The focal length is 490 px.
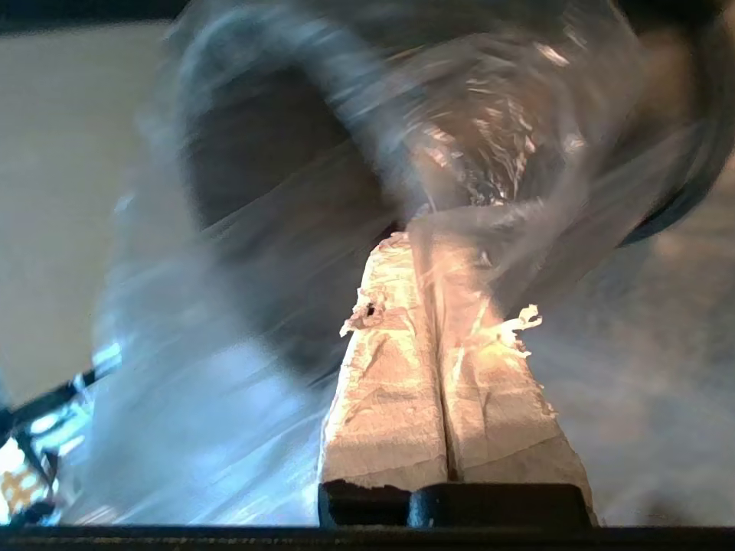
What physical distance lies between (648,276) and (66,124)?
612mm

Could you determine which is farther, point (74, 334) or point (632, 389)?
point (74, 334)

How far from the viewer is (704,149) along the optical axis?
350 mm

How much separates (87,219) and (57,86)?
0.149 metres

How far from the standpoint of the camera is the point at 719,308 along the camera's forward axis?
39.2 centimetres

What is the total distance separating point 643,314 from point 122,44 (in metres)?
0.615

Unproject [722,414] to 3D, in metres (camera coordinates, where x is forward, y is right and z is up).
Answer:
(0.419, 0.311, -0.122)

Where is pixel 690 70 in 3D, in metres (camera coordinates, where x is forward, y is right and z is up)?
(0.336, 0.226, 0.144)

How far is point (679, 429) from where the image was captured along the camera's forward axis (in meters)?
0.452

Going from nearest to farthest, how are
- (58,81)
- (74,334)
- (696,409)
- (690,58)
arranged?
(690,58), (696,409), (58,81), (74,334)

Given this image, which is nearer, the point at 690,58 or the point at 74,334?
the point at 690,58

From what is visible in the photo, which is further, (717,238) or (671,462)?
(671,462)

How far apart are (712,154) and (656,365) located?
0.649 ft

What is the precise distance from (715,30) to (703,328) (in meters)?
0.232

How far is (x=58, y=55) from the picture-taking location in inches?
20.29

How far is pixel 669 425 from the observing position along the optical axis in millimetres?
459

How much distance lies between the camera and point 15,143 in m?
0.515

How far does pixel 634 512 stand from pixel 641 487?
39mm

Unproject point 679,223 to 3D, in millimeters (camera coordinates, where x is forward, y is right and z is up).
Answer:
(394, 255, 42)

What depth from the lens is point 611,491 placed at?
21.03 inches

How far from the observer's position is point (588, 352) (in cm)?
49.7

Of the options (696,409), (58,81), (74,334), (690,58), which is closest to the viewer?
(690,58)

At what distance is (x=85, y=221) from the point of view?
23.25 inches
